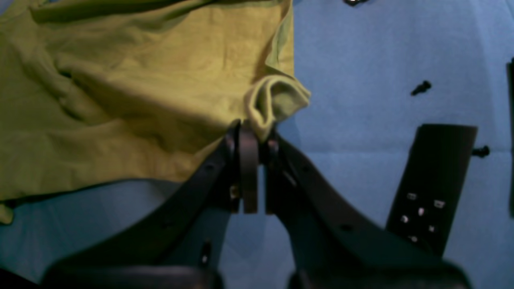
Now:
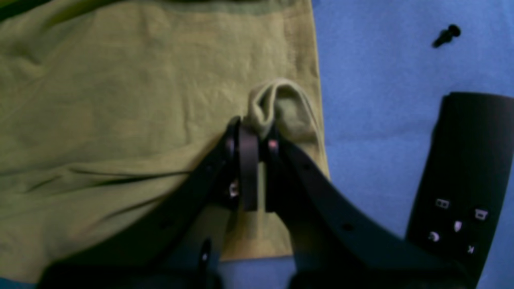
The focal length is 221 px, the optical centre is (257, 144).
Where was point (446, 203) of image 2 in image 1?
[414, 195]
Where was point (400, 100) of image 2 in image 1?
[386, 126]
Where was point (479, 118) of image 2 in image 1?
[440, 140]
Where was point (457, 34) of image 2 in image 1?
[429, 87]
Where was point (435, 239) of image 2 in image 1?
[405, 221]
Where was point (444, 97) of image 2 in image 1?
[418, 127]
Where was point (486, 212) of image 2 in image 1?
[443, 203]
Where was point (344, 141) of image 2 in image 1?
[344, 149]
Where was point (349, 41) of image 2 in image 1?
[352, 88]
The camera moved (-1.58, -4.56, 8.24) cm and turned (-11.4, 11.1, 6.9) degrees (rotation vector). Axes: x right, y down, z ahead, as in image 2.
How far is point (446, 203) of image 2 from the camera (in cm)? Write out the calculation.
Match in image 1: (414, 195)
Lens distortion: small
With the camera's turn undone = (414, 195) rotated by (11.4, -11.1, -6.9) degrees = (357, 133)
Shift in x = 357 - 446 = -89 px
Pixels from centre = 357 - 257 = 100 px
Depth = (focal length * move right - pixels from centre * move ahead) / shift = (221 * (-1.58) - 100 * 8.24) / (-89) = (-349.18 - 824) / (-89) = -1173.18 / (-89) = 13.2 cm
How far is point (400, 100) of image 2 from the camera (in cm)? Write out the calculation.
Match in image 1: (386, 126)
Lens distortion: small
With the camera's turn undone = (386, 126) rotated by (11.4, -11.1, -6.9) degrees = (332, 72)
Shift in x = 332 - 400 = -68 px
Pixels from centre = 332 - 257 = 75 px
Depth = (focal length * move right - pixels from centre * move ahead) / shift = (221 * (-1.58) - 75 * 8.24) / (-68) = (-349.18 - 618) / (-68) = -967.18 / (-68) = 14.2 cm
